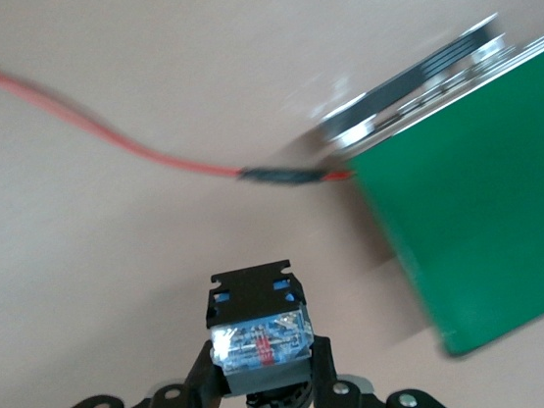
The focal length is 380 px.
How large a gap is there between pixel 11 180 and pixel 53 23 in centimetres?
11.0

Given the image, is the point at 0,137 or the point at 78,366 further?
the point at 78,366

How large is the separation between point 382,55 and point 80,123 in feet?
0.694

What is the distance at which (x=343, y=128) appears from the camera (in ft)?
0.680

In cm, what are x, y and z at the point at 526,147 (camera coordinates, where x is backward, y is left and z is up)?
(-20.8, -14.5, 3.2)

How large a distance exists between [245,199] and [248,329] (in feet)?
0.498

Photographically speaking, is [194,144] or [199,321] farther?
[199,321]

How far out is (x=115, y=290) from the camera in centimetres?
29.1

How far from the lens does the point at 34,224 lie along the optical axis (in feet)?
0.914

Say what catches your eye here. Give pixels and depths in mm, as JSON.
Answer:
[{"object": "yellow-capped button", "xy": [261, 331], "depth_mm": 136}]

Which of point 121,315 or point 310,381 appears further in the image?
point 121,315

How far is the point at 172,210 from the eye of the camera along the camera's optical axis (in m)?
0.280

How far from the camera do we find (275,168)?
275 millimetres

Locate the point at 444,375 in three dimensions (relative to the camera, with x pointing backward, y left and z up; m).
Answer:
(-0.319, -0.151, -0.150)

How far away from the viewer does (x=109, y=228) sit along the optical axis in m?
0.281

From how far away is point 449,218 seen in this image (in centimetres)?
21.7

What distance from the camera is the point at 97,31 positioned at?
0.830 ft

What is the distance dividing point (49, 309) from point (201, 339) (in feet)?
0.382
